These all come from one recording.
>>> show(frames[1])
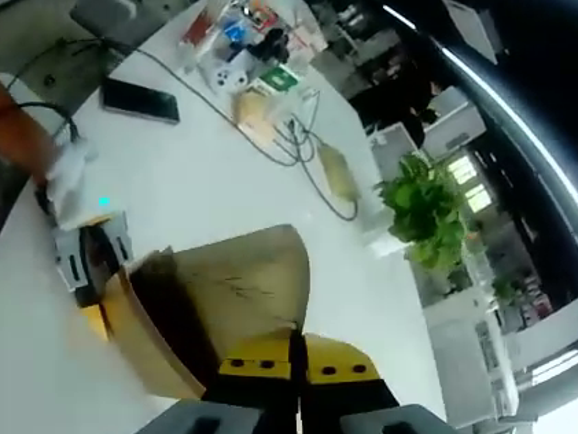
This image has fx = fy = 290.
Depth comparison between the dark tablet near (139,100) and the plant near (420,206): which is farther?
plant
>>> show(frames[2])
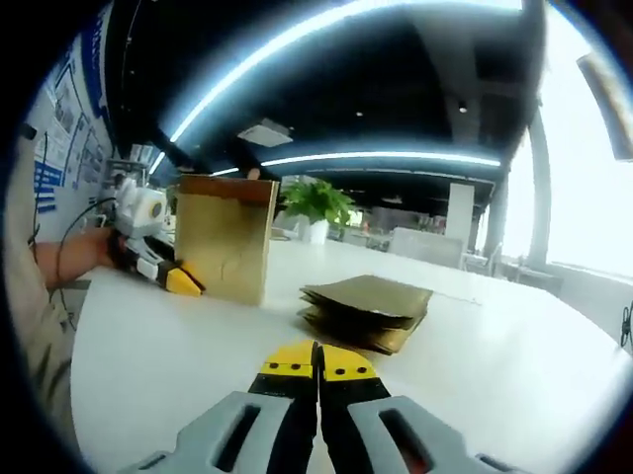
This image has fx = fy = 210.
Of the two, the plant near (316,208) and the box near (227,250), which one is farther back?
plant
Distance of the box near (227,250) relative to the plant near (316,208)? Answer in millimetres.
738
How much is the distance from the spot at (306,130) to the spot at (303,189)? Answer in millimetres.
3457
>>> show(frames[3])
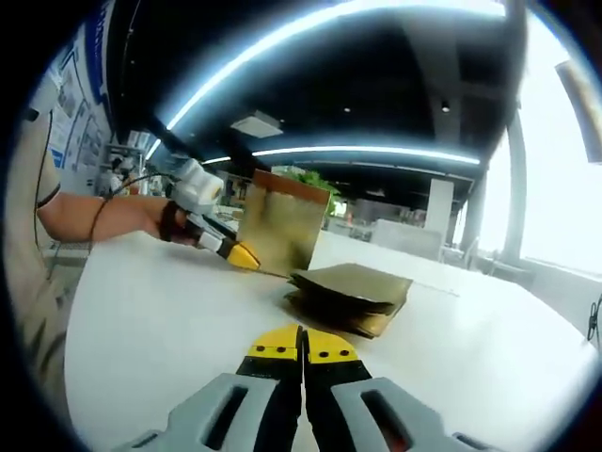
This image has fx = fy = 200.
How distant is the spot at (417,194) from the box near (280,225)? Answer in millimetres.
5992
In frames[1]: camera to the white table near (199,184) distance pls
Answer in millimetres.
495
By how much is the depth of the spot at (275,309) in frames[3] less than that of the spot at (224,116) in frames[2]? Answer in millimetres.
3061
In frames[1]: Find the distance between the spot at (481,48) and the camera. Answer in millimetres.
2898
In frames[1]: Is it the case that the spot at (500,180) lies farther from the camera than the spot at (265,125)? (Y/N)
Y
